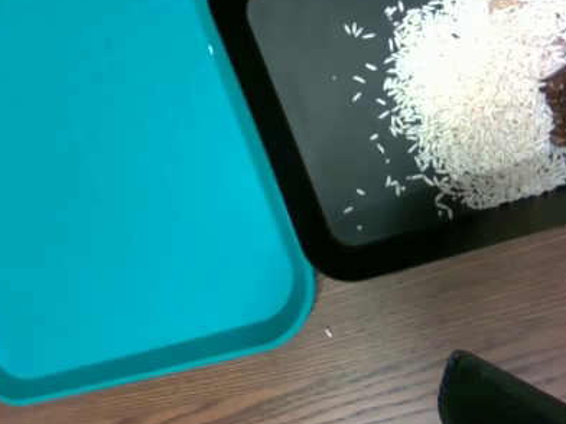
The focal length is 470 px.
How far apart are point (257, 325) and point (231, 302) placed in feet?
0.074

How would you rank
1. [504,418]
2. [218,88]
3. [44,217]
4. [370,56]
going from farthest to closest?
1. [44,217]
2. [218,88]
3. [370,56]
4. [504,418]

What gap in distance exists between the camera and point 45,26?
0.306m

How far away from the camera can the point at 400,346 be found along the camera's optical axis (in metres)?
0.296

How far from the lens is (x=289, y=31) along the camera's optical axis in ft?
0.901

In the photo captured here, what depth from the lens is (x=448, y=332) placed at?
0.289 m

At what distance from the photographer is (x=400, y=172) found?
0.277 meters

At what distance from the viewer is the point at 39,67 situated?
0.312 meters

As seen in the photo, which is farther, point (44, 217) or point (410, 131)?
point (44, 217)

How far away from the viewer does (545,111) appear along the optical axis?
10.11 inches

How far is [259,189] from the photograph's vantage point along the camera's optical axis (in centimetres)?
29.5

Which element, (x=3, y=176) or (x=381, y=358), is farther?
(x=3, y=176)

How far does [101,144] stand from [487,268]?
0.828ft

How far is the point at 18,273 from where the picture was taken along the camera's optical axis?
347mm

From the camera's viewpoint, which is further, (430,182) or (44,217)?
(44,217)

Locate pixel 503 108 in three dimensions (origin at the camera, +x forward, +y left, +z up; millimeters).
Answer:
(260, -113, 54)

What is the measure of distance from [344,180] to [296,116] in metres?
0.048

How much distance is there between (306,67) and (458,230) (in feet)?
0.410

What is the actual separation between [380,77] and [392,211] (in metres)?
0.076

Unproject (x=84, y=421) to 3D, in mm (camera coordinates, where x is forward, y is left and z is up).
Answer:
(359, 159, -169)

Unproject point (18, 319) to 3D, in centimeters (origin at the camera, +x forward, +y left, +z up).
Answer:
(35.4, 21.4, -8.8)

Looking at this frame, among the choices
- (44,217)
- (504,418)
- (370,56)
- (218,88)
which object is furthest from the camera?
(44,217)

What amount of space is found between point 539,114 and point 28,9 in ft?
1.074
